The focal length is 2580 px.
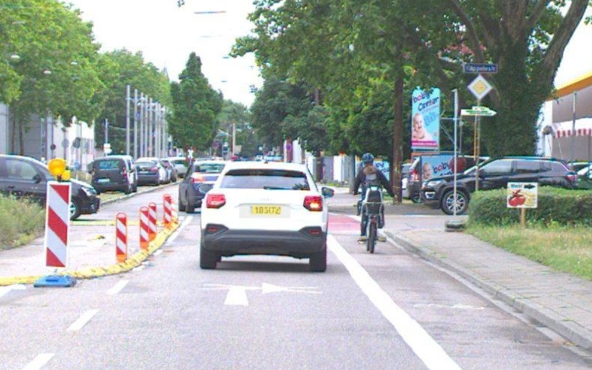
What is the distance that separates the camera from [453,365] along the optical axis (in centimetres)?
2072

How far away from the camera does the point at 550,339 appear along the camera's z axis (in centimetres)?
2430

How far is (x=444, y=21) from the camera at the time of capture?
73.3 m

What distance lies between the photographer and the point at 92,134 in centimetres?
3152

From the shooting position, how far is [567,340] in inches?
958

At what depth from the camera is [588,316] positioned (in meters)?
26.4

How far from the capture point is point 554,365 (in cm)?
2110

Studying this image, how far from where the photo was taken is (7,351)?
21.5 metres

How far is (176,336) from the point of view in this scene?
76.9 feet

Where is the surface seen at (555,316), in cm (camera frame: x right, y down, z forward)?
(270, 136, 2682)
